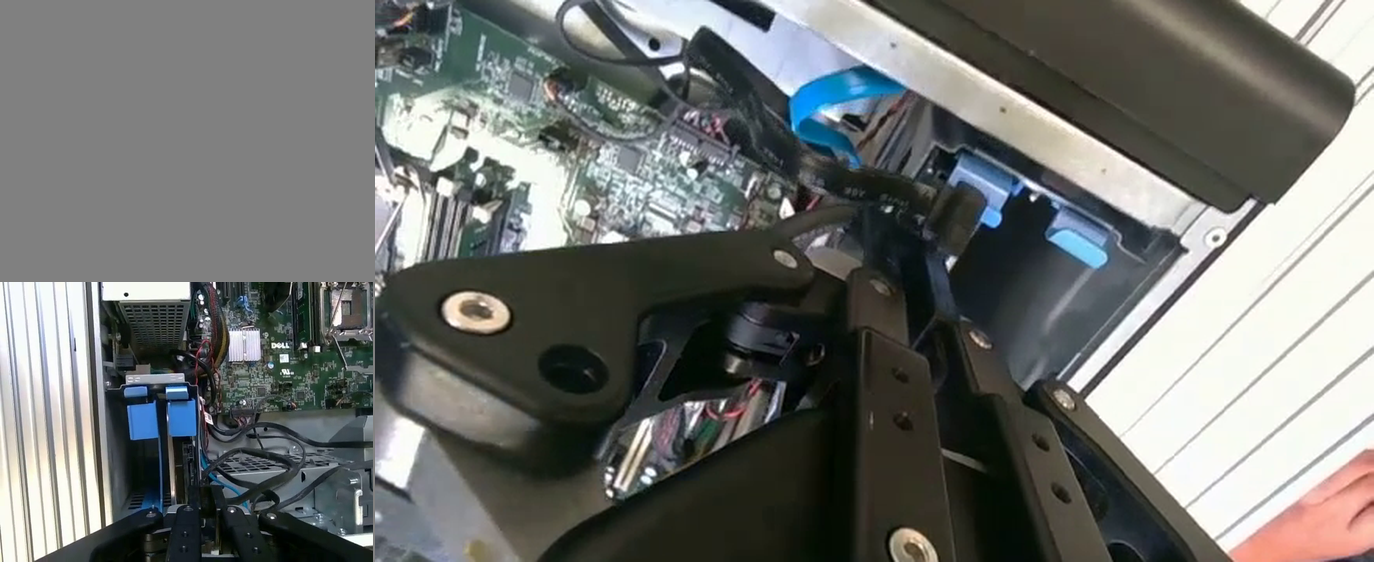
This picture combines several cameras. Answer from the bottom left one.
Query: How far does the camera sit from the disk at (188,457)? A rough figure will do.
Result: About 7 inches.
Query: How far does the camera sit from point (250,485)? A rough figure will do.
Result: About 9 inches.
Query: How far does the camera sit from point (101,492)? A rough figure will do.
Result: About 6 inches.
